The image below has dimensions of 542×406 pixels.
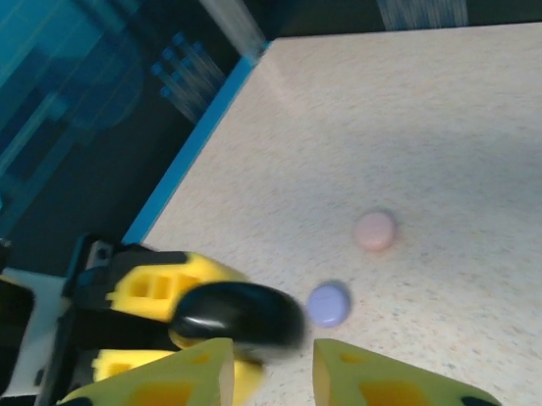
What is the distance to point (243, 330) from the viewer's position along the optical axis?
11.7 centimetres

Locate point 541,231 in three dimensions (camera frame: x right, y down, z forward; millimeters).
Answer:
(266, 29, 376)

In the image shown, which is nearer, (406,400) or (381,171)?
(406,400)

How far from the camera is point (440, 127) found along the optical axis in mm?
495

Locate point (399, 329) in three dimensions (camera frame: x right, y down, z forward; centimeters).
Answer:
(13.3, 13.2, 39.5)

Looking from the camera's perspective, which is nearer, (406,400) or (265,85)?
(406,400)

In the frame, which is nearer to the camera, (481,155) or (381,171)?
(481,155)

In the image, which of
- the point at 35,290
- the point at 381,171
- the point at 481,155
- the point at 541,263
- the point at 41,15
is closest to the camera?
the point at 35,290

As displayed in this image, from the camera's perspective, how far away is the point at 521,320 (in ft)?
1.140

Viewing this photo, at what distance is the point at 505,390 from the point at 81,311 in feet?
1.141

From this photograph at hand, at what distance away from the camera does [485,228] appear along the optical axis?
405 millimetres

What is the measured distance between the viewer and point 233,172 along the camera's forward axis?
25.94 inches

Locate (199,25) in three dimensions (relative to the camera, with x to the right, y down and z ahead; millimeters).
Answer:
(-141, -351, 763)

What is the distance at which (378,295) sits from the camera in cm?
42.5

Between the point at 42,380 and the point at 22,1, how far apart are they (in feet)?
1.951

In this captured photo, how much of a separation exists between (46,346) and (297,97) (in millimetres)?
583

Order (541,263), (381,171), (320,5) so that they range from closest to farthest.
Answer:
(541,263) → (381,171) → (320,5)

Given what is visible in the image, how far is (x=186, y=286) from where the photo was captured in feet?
0.516

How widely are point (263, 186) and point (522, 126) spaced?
0.347 metres

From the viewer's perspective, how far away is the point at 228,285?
0.124m

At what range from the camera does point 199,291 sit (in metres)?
0.125

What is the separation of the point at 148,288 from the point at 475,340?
327mm

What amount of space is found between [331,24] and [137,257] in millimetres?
652
